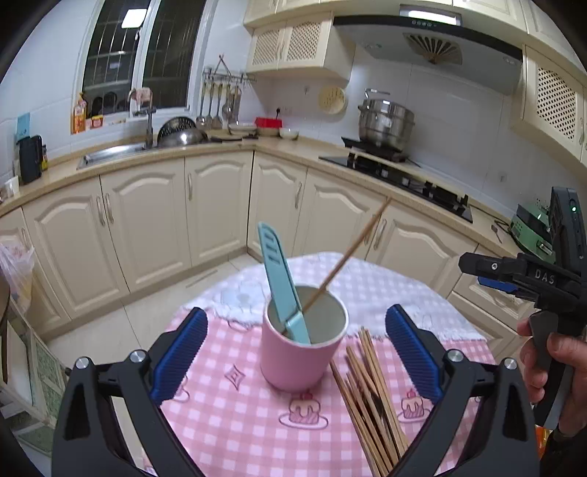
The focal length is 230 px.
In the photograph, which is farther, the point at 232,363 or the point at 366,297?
the point at 366,297

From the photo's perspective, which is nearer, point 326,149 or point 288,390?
point 288,390

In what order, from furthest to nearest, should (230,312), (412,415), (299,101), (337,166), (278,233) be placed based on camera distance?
(299,101)
(278,233)
(337,166)
(230,312)
(412,415)

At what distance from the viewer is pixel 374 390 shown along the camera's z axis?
231 millimetres

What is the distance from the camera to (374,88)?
1142mm

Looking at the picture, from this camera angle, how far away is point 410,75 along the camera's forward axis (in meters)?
0.952

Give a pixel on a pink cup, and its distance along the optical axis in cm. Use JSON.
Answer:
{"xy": [299, 352], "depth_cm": 17.6}

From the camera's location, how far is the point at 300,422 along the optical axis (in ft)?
0.635

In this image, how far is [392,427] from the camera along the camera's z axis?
18.2 cm

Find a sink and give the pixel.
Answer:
(113,152)

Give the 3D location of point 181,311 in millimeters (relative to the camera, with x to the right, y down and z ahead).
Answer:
(-171, 99, 298)

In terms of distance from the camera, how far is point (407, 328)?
88 mm

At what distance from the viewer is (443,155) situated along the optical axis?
40.71 inches

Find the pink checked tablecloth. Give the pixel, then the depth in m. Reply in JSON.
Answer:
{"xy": [238, 422], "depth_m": 0.183}

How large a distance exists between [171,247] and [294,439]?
117.0cm

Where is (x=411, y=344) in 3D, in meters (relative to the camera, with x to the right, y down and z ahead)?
(0.050, 0.042, 0.081)

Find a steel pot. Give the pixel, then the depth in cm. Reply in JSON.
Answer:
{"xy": [385, 124], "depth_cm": 89.5}

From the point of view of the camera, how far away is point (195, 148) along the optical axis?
3.113 ft

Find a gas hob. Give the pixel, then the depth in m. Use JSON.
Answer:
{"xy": [403, 172], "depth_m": 0.853}

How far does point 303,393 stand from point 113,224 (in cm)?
104.4

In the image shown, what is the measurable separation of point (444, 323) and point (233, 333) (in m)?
0.376

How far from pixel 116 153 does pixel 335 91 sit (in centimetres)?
143.2
